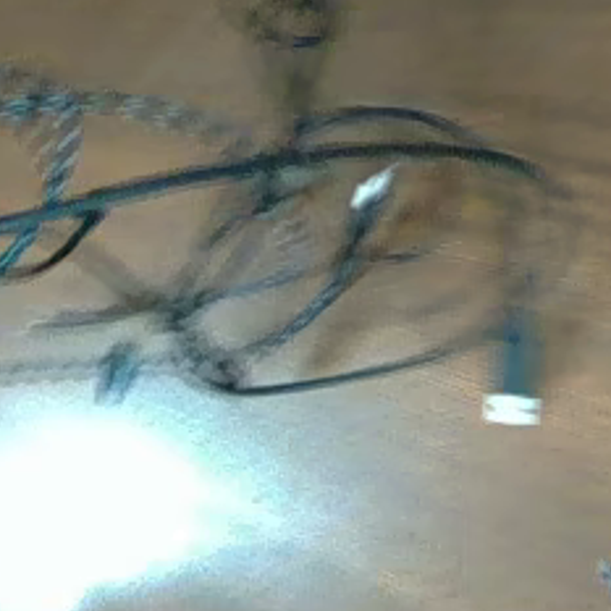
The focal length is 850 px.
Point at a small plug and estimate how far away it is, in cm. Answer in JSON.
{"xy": [512, 402], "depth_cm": 35.0}
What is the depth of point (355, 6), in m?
0.413
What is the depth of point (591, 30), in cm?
34.6
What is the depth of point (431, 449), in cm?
36.9
